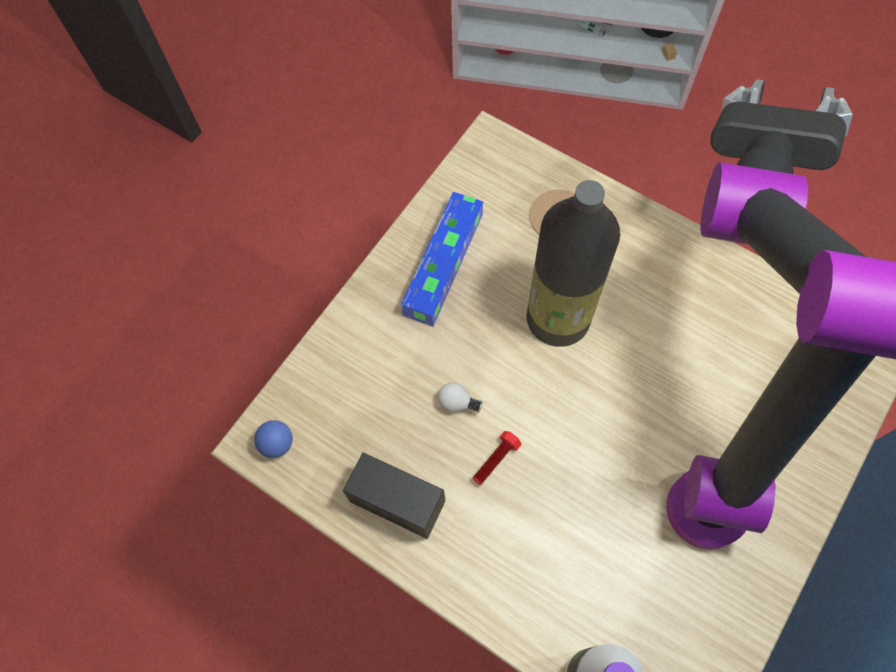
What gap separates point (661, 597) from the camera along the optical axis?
972 mm

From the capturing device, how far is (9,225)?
7.256 ft

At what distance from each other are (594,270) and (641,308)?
24.5 cm

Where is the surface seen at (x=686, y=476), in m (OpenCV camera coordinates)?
(0.290, 0.171, 0.992)

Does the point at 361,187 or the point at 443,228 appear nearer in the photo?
the point at 443,228

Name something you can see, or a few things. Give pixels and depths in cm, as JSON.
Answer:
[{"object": "block", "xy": [395, 495], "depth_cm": 95.6}, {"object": "box", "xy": [442, 259], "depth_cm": 111.1}]

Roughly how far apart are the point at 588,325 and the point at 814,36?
182.3cm

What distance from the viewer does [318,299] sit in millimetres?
2106

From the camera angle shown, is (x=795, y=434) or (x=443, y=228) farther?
(x=443, y=228)

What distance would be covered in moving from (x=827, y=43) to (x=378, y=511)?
2.133 meters

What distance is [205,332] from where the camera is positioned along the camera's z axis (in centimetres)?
207.6

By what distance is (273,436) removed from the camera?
101.1 centimetres

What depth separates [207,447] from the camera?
1960mm

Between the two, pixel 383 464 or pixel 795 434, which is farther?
pixel 383 464

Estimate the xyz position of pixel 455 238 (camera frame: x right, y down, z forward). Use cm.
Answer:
(1.0, -13.4, 112.4)

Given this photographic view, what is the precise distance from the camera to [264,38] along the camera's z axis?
2444 mm

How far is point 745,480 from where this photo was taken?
833 mm

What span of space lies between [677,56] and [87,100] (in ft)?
5.487
